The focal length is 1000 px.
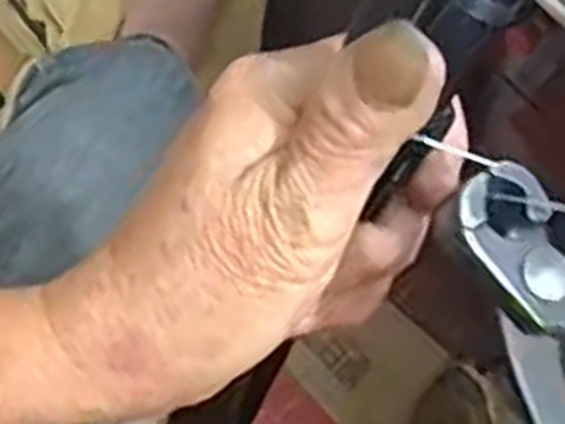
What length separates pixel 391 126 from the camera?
216 mm

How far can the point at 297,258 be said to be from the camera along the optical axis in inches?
9.03

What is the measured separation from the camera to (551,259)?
21.9 cm

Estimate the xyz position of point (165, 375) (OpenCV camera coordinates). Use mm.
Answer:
(-27, 38, 237)

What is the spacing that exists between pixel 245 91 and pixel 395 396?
878mm

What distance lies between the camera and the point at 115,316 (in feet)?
0.774

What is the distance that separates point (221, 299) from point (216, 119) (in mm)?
42

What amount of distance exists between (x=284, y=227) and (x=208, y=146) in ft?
0.089

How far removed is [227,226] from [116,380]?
4.6cm

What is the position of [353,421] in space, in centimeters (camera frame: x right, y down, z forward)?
(7.6, 22.3, 108.9)

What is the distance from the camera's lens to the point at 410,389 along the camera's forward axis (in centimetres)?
107.1

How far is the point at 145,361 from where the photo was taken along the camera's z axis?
236mm

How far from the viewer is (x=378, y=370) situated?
110.0cm

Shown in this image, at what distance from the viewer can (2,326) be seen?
0.245 m

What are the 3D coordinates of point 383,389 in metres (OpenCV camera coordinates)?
(0.108, 0.190, 1.088)

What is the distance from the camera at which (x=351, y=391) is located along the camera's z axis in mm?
1105
